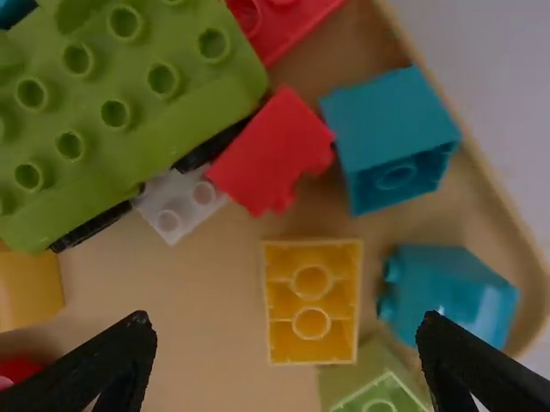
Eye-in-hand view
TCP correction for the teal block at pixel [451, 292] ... right by 5.5 cm / up by 0.0 cm
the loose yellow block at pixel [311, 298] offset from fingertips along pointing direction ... 1.9 cm
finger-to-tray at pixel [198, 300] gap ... 5.7 cm
